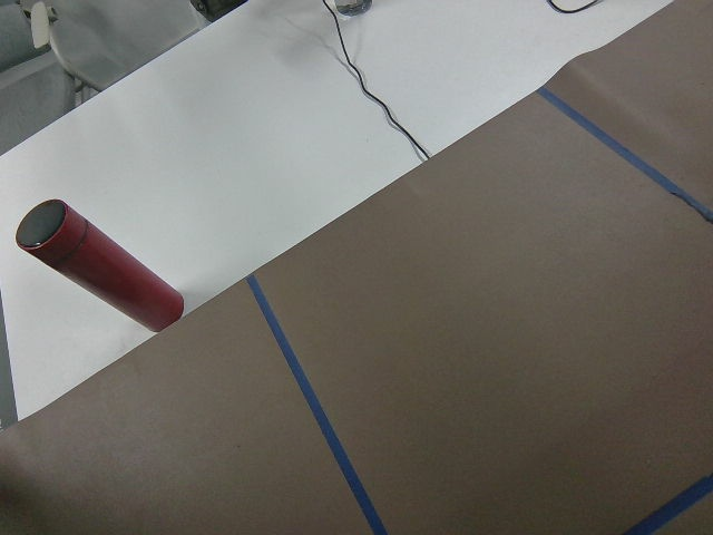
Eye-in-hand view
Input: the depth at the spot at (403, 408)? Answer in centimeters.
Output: The distance from the camera to the spot at (403, 408) is 46.9cm.
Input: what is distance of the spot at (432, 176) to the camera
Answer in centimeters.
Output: The image puts the spot at (432, 176) at a depth of 58.5cm.
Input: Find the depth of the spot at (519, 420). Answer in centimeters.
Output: In camera coordinates, the spot at (519, 420) has a depth of 43.7cm.
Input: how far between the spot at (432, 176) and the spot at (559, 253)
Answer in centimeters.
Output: Measured in 3D, the distance from the spot at (432, 176) to the spot at (559, 253) is 16.6cm.
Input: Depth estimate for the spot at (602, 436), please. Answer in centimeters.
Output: Along the camera's viewing axis, the spot at (602, 436) is 41.4cm out.
